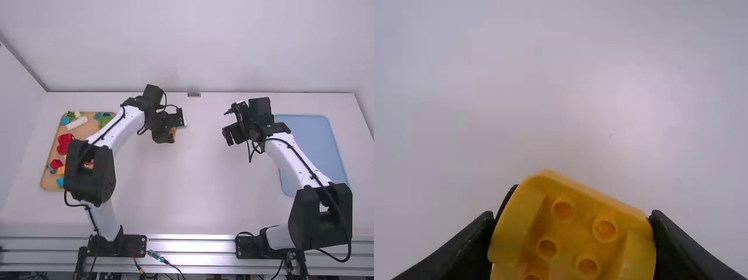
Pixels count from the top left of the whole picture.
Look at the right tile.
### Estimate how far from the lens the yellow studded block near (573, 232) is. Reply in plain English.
84 mm from the camera.

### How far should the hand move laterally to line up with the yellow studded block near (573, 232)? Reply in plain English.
2 mm right, more or less.

